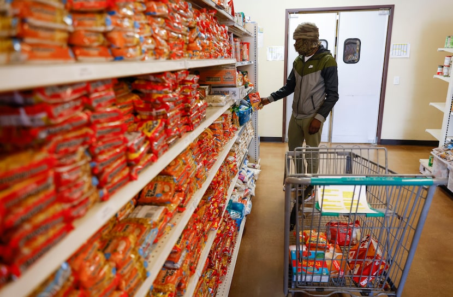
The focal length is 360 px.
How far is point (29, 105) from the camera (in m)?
0.680
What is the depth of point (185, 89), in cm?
145.9
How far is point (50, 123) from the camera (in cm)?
71.4
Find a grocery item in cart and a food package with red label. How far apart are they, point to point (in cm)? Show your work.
Grocery item in cart: at (367, 261), depth ≈ 165.7 cm
Food package with red label: at (59, 93), depth ≈ 73.0 cm
Gap in the image plane ≈ 115.7 cm
Depth gap = 165.7 − 73.0 = 92.7 cm
Total distance = √(gap in the image plane² + depth gap²) = √(115.7² + 92.7²) = 148.3 cm
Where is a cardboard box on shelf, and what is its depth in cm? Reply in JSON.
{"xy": [218, 76], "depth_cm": 238.1}
